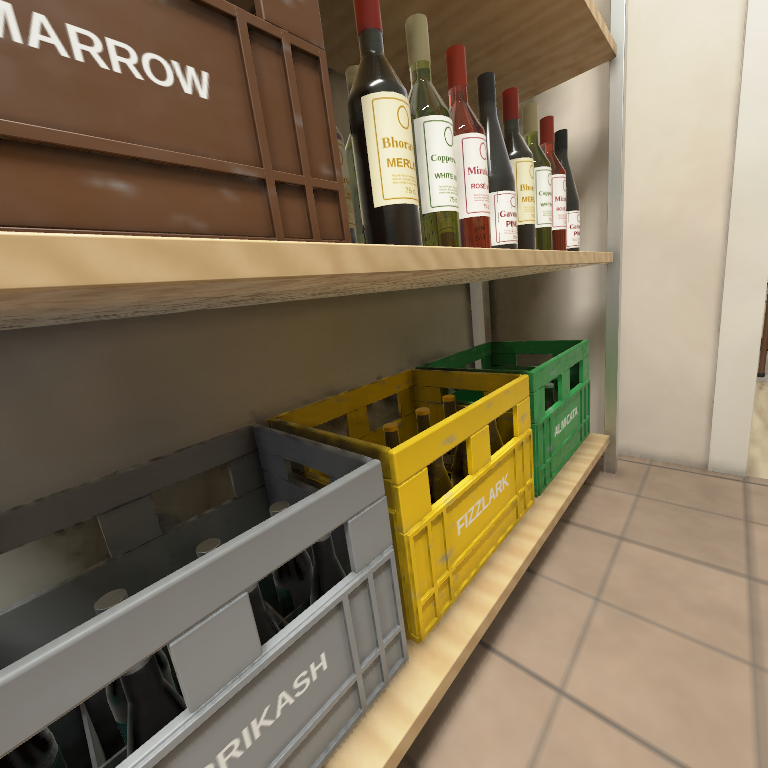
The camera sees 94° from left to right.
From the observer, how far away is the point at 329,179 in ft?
1.067

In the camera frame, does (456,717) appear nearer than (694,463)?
Yes

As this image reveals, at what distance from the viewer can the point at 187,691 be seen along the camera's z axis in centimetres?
26.3

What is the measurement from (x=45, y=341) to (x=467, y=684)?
0.762 meters

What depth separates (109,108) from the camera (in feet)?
0.687

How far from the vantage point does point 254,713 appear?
1.001ft

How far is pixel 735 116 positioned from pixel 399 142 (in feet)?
3.087

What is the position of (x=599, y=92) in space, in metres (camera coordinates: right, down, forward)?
(0.582, -0.787, 0.962)

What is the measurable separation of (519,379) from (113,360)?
2.173ft

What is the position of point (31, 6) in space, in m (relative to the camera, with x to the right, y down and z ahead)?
(-0.182, -0.195, 0.184)

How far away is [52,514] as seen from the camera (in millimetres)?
418

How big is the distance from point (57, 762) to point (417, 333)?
0.939 m

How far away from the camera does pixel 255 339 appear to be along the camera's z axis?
0.671 metres

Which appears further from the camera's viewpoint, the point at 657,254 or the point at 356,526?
the point at 657,254

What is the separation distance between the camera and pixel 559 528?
0.843m

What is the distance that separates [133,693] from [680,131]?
140.2 cm

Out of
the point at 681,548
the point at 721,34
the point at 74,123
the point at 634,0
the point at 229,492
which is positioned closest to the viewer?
the point at 74,123

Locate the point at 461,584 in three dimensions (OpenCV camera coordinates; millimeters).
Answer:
(120, 311, 554)

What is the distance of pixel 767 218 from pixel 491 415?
0.844 m

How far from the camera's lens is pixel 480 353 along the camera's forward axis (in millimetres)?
1131

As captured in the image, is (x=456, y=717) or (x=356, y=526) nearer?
(x=356, y=526)

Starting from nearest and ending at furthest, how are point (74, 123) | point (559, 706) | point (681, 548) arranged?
point (74, 123), point (559, 706), point (681, 548)

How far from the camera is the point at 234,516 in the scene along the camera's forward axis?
58.1 centimetres
